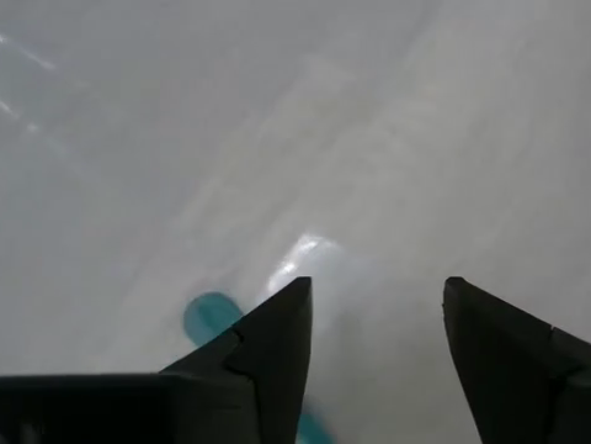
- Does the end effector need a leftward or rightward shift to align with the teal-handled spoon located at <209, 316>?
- left
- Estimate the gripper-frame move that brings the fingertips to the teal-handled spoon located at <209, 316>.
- 6.0 cm left; 2.8 cm down; 3.2 cm forward
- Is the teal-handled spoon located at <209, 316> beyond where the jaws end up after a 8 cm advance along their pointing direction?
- no
